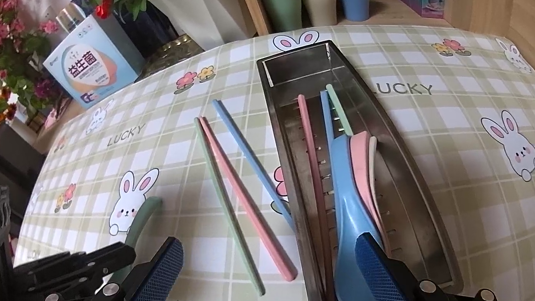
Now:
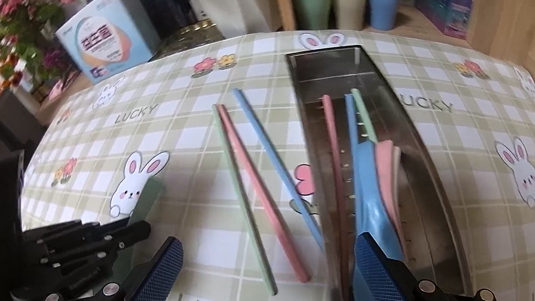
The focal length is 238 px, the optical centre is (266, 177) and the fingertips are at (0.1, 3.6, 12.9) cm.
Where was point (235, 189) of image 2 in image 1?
[219, 198]
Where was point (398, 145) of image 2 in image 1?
[375, 136]
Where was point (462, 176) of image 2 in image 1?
[447, 158]
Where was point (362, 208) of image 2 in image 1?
[339, 202]
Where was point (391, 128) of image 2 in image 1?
[368, 119]
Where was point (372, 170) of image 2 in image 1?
[348, 164]
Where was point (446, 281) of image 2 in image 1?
[436, 269]
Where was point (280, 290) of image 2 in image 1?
[268, 289]
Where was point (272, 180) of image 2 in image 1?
[252, 185]
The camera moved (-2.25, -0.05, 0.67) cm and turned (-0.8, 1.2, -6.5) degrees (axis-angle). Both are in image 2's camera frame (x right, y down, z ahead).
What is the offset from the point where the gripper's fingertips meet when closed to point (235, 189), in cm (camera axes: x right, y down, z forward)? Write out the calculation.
Match in image 1: (219, 198)
Lens distortion: small
Corrected for the turn = (219, 198) rotated by (0.8, -1.2, 6.5) degrees = (212, 189)
Shift in x = 212 - 235 = -23 px
Pixels from centre = 212 - 266 = -54 px
Depth = (focal length * move right - pixels from centre * move ahead) / shift = (238 * (-2.25) - (-54) * 0.67) / (-23) = (-535.5 - (-36.18)) / (-23) = -499.32 / (-23) = 21.7 cm
Right of the camera = (x - centre x) * depth / focal length = (235 - 266) * 21.7 / 238 = -2.8 cm
Down from the camera = (y - centre y) * depth / focal length = (189 - 177) * 21.7 / 238 = 1.1 cm
From the fingertips = (right, down, depth) - fingertips = (-2.8, 1.1, 21.7) - (0.1, 3.6, 12.9) = (-2.9, -2.5, 8.8) cm
Is that point where the fingertips would close? no
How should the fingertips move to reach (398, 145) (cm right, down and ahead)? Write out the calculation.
Match in image 1: (375, 136)
Lens distortion: too large to triangulate
Estimated depth ~ 19.5 cm
Right of the camera ~ 12.3 cm
Down from the camera ~ -3.0 cm
From the fingertips = (right, down, depth) - fingertips = (12.3, -3.0, 19.5) - (0.1, 3.6, 12.9) = (12.2, -6.6, 6.6) cm
Is that point where the fingertips would close? no
